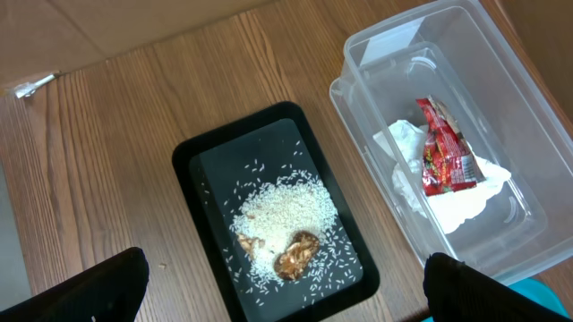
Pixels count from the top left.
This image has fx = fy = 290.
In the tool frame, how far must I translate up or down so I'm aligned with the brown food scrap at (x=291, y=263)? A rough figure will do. down by 0.21 m
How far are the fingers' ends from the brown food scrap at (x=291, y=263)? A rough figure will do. 0.30 m
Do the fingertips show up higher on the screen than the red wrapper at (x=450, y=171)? no
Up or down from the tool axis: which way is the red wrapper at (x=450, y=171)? down
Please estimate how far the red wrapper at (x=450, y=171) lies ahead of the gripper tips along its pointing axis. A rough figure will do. 0.25 m
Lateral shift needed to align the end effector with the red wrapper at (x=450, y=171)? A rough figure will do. right by 0.20 m
